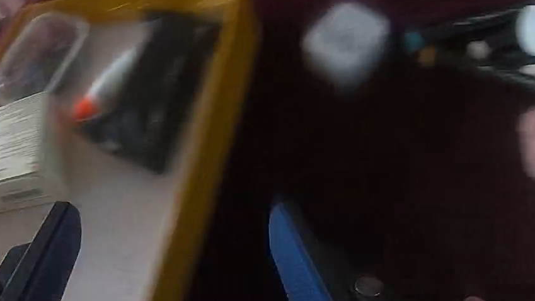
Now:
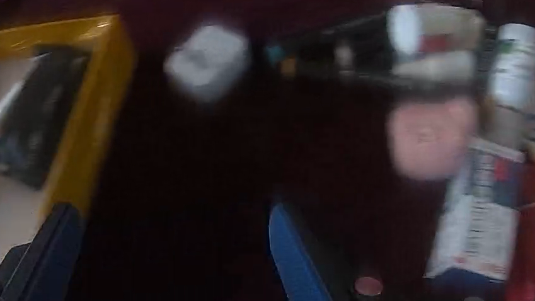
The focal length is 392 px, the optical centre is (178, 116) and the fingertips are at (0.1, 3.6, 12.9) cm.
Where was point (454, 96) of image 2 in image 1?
out of view
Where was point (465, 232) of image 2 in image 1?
out of view
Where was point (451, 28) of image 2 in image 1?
out of view
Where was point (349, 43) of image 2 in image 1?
[483, 38]
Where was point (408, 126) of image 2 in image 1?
out of view
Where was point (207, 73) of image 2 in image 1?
[350, 55]
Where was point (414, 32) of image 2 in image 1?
out of view
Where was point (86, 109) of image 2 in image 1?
[221, 84]
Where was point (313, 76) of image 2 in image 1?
[451, 68]
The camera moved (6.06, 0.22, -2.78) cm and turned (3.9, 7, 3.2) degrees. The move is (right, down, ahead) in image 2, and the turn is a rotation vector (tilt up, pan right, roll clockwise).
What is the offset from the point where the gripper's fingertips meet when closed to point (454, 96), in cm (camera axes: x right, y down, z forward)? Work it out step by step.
Match in image 1: out of view, so can't triangulate
Depth ≈ 21.9 cm
Right of the camera ≈ 18.9 cm
Down from the camera ≈ -1.4 cm
From the fingertips = (right, down, depth) - fingertips = (18.9, -1.4, 21.9) - (0.1, 3.6, 12.9) = (18.8, -5.0, 9.0) cm
If I closed now, would that point be between the fingertips? no
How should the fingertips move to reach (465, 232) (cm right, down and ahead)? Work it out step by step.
Match in image 1: out of view, so can't triangulate
Depth ≈ 16.7 cm
Right of the camera ≈ 16.1 cm
Down from the camera ≈ 6.5 cm
From the fingertips = (right, down, depth) - fingertips = (16.1, 6.5, 16.7) - (0.1, 3.6, 12.9) = (16.0, 2.9, 3.8) cm
If I closed now, would that point be between the fingertips? no
